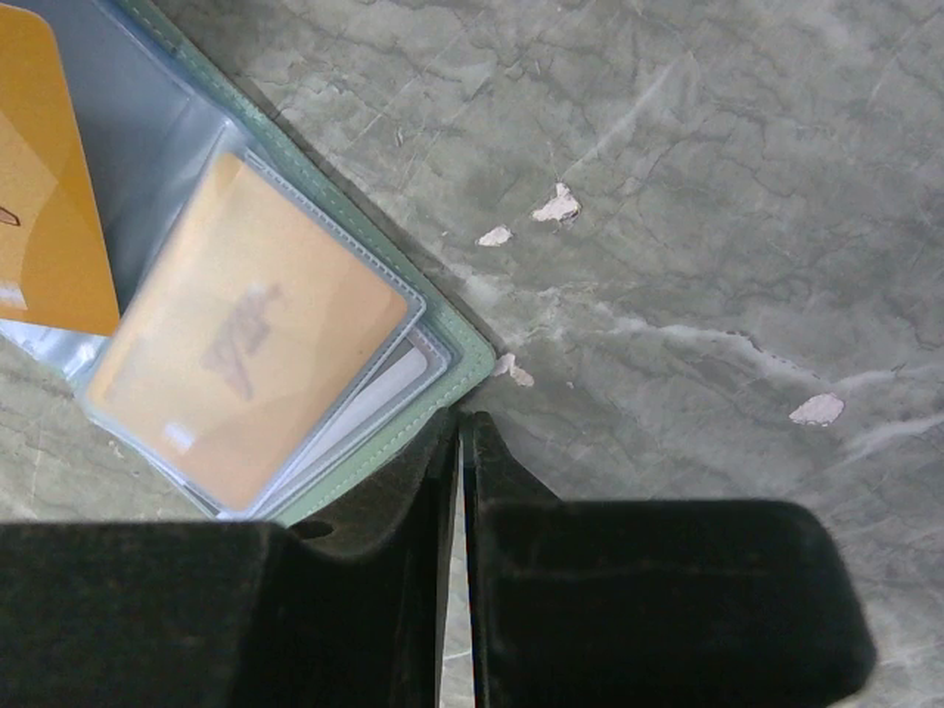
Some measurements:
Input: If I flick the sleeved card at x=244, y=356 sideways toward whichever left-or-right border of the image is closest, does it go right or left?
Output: left
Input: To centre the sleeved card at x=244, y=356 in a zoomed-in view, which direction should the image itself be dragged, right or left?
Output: right
